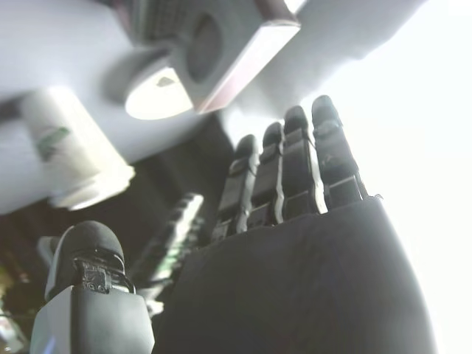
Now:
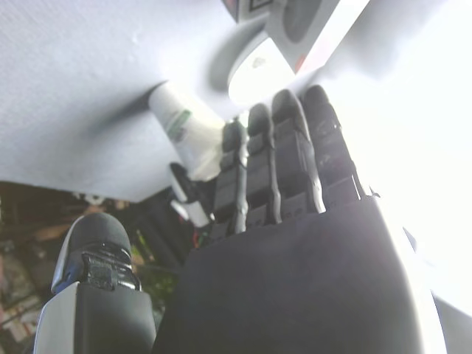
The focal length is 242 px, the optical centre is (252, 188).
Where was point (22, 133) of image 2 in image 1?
out of view
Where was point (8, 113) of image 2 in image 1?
out of view
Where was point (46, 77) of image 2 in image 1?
out of view
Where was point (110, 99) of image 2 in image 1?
out of view
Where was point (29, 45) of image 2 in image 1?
out of view
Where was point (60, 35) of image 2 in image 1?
out of view
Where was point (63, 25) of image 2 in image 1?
out of view
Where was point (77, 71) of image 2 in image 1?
out of view
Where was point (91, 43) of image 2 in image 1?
out of view
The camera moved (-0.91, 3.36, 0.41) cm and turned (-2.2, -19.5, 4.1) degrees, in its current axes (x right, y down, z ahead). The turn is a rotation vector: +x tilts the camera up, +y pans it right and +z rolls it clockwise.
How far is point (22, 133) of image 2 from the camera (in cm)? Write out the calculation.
Same point in image 1: out of view, so can't triangulate
Depth ≈ 24.9 cm
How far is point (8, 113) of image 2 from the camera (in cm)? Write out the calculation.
Same point in image 1: out of view, so can't triangulate
Depth ≈ 21.8 cm
